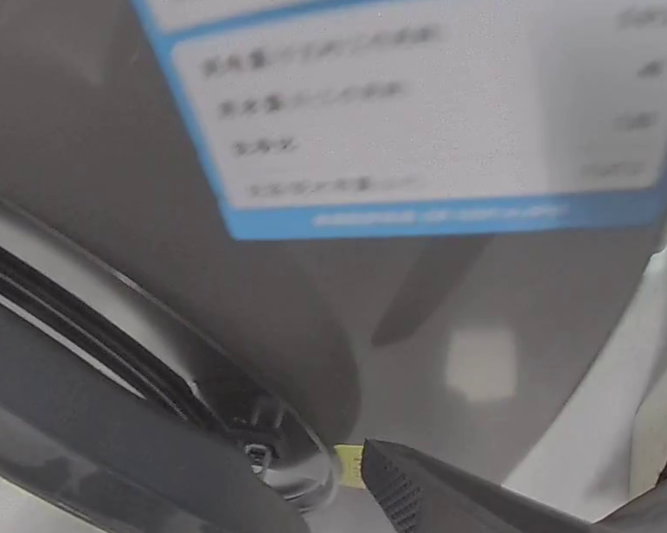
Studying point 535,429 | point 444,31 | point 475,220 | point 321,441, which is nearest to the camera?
point 444,31

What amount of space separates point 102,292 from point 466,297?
79mm

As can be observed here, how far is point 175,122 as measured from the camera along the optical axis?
0.06 meters

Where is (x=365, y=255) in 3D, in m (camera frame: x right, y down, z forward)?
(0.005, -0.002, 0.074)

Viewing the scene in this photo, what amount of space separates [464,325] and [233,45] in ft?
0.20

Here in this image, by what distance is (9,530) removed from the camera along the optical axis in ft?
1.80

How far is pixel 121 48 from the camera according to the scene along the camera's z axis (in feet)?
0.15

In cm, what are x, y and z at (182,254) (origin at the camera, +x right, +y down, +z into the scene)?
(-2.7, -0.2, 7.9)

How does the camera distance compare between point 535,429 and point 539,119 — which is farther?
point 535,429

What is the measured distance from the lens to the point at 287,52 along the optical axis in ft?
0.16

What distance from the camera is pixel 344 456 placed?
15.4cm

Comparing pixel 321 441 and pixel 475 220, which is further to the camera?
pixel 321 441

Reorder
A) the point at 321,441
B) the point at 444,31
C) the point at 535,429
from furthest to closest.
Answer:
the point at 321,441 > the point at 535,429 > the point at 444,31

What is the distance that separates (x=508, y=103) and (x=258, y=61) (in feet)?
0.10

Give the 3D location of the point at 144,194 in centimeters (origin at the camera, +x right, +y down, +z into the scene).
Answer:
(-3.0, -1.2, 6.8)

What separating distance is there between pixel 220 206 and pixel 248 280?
0.02m

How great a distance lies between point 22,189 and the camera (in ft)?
0.23

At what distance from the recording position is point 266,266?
0.08 m

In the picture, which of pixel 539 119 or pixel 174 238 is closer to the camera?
pixel 539 119

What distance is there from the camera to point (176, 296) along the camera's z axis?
0.09 meters

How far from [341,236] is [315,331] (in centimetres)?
2.9

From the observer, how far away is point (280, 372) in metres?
0.11

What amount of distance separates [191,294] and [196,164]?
3.5 cm
